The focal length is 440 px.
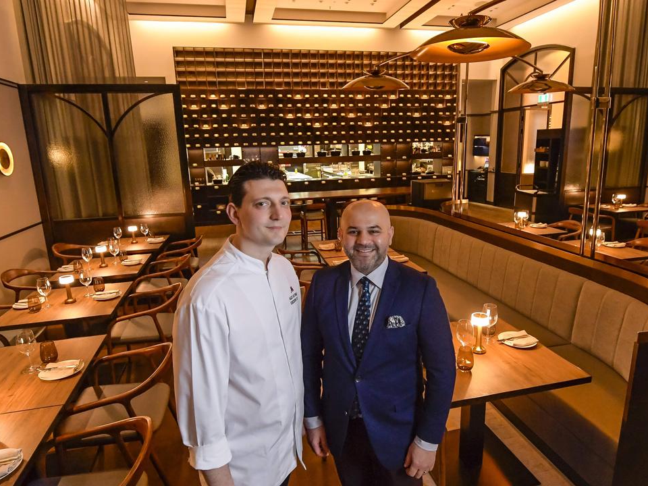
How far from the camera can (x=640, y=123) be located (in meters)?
8.00

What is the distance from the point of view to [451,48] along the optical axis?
2.26 meters

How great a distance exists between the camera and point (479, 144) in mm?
12883

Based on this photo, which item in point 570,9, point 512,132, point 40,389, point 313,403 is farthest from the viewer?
point 512,132

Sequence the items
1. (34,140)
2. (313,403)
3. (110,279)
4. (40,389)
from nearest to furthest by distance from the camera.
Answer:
(313,403) → (40,389) → (110,279) → (34,140)

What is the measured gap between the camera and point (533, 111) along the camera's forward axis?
10780 mm

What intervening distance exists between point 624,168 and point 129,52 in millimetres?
9505

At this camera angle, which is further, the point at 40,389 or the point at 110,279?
the point at 110,279

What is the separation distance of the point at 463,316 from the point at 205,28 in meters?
8.78

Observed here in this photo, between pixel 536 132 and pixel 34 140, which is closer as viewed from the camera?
pixel 34 140

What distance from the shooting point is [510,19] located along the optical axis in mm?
10166

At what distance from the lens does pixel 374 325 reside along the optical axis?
1.53 meters

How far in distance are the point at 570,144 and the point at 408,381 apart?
8.50 meters

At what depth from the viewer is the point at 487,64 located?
11698 mm

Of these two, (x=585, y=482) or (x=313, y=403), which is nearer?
(x=313, y=403)

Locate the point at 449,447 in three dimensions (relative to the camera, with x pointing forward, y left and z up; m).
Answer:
(2.68, -0.78, -1.27)

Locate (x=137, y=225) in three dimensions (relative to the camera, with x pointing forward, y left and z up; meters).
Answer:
(6.56, 2.69, 0.26)

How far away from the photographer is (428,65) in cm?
1040

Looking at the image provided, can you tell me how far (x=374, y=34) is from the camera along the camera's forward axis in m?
10.4

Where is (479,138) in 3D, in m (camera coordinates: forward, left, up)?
(12.90, -4.70, 3.16)

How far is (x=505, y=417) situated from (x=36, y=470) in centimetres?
276

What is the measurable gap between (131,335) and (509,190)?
34.4 ft

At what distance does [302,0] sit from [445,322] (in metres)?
8.80
